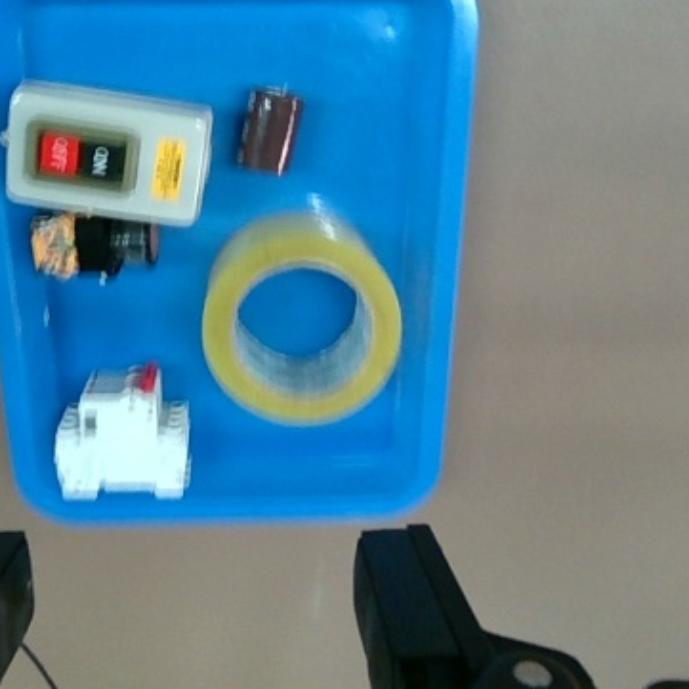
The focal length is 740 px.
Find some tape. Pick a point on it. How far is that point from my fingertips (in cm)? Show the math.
Where the fingertips would meet: pixel (194, 568), depth ≈ 16.4 cm
Tape: pixel (321, 386), depth ≈ 43.0 cm
Ahead = object depth − fingertip depth = 43.0 − 16.4 = 26.6 cm
Right of the fingertips ≈ 5.7 cm
Down from the fingertips ≈ -0.6 cm
Total distance = √(ahead² + right² + down²) = √(26.6² + 5.7² + (-0.6)²) = 27.2 cm
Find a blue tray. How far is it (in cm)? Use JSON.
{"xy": [369, 31], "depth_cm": 39.5}
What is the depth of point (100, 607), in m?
0.53
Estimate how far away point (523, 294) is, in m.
0.45
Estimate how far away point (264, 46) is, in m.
0.40
